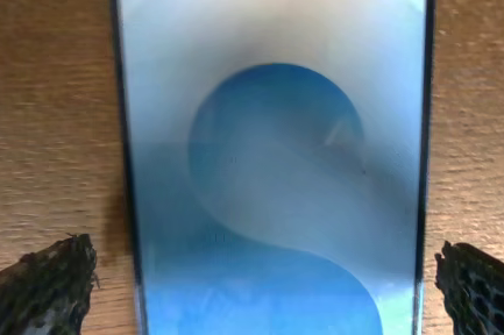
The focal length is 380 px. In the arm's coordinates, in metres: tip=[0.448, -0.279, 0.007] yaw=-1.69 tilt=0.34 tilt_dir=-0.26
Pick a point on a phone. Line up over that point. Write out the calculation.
Phone: pixel (274, 31)
Spot straight below the gripper: (268, 252)
Error right in the image ≈ 0.001 m
Error up in the image ≈ 0.057 m
Image right, in the arm's axes = (cos(yaw), sin(yaw)) = (cos(-1.69), sin(-1.69)) = (-0.119, -0.993)
Image up, in the arm's axes = (-sin(yaw), cos(yaw)) = (0.993, -0.119)
Move = error right × image right + error up × image up = 0.001 × (-0.119, -0.993) + 0.057 × (0.993, -0.119) = (0.056, -0.008) m
New position = tip + move = (0.448, -0.279) + (0.056, -0.008) = (0.504, -0.287) m
Length of the move = √(0.056² + (-0.008)²) = 0.057 m
Lined up before moving (within 0.02 m)? 0.057 ≥ 0.02, so no
